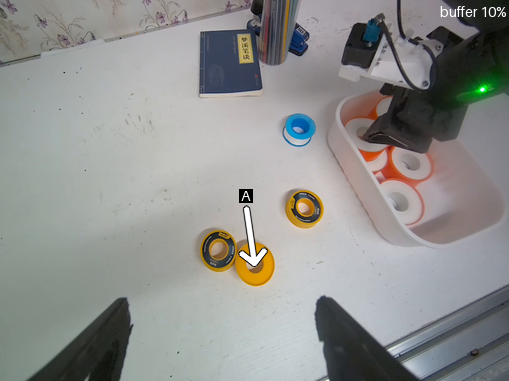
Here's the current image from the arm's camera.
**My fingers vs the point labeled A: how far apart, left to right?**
Close to 1.4 in to the right.

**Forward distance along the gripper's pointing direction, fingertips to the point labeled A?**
Roughly 6.9 in.

